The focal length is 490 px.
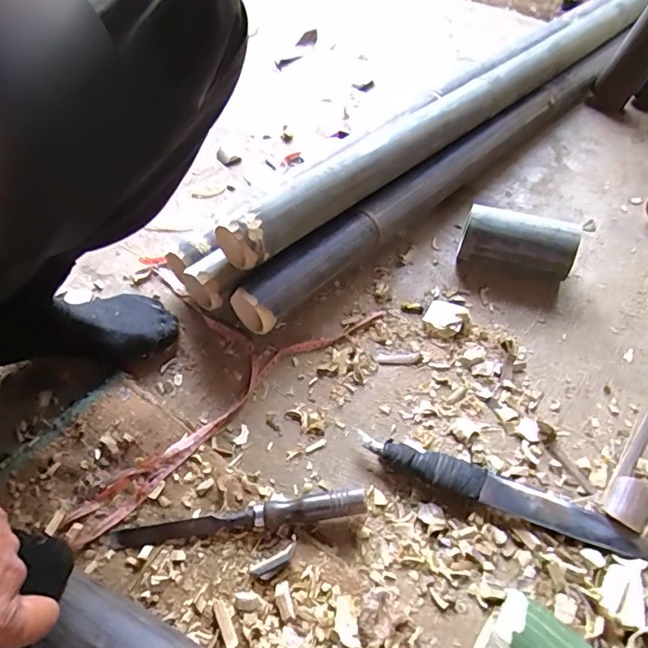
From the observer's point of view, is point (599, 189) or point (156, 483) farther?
point (599, 189)

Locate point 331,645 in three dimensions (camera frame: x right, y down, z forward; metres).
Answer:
(0.006, 0.273, 0.412)

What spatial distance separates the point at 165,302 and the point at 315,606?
15.94 inches

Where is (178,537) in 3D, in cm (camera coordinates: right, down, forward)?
(-13.9, 20.4, 46.5)

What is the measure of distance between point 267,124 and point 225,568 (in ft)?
2.424

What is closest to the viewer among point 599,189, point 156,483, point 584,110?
point 156,483

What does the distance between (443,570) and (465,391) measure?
0.197 metres

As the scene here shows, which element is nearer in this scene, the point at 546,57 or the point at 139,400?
the point at 139,400

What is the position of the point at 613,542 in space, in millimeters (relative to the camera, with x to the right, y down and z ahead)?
(272, 205, 457)

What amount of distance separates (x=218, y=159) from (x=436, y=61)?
1.790ft

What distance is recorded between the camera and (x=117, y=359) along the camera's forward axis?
574mm

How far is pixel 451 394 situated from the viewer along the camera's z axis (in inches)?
22.23

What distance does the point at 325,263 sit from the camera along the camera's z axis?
586mm

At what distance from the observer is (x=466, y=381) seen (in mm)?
574

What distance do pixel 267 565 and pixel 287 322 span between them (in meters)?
0.283

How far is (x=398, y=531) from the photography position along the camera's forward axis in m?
0.475

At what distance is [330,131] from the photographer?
2.868 ft

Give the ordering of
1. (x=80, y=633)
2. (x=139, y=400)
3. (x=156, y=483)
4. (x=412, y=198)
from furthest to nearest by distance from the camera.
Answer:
(x=412, y=198)
(x=139, y=400)
(x=156, y=483)
(x=80, y=633)

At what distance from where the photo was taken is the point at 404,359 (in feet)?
1.944

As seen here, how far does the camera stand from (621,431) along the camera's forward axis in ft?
1.751

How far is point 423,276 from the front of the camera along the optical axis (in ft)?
2.196

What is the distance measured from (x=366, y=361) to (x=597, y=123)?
67.6cm

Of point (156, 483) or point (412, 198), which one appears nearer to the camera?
point (156, 483)
